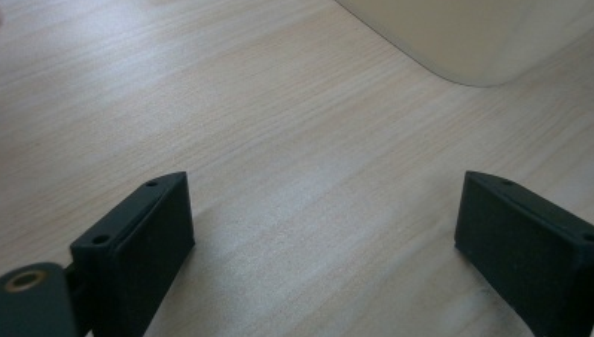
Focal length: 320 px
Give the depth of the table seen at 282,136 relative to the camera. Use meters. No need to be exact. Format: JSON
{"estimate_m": 0.12}
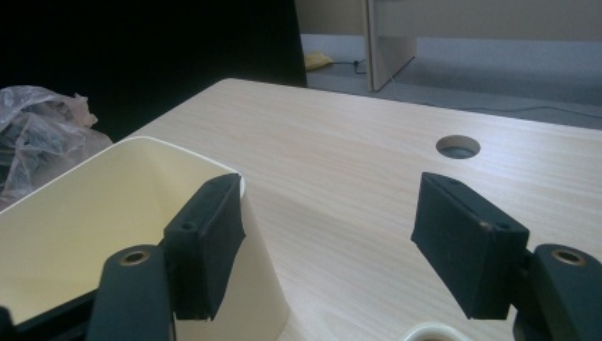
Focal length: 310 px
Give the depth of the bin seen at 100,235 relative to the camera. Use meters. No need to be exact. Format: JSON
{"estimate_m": 0.25}
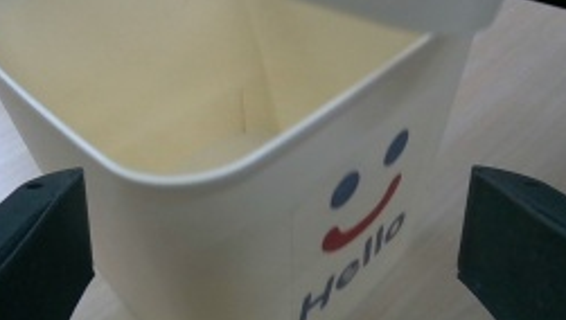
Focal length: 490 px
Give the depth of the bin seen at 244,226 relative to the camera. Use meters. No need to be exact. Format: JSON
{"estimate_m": 0.13}
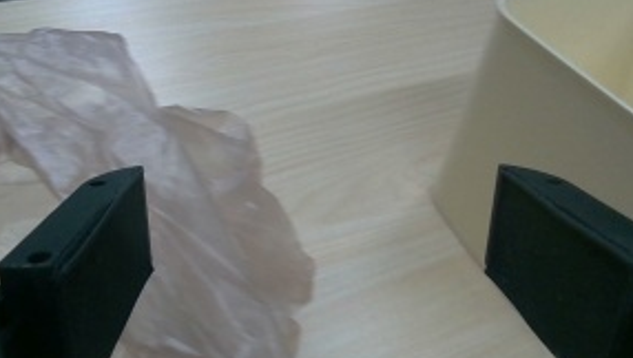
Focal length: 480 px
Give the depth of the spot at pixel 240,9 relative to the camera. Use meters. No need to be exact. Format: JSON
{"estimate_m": 0.48}
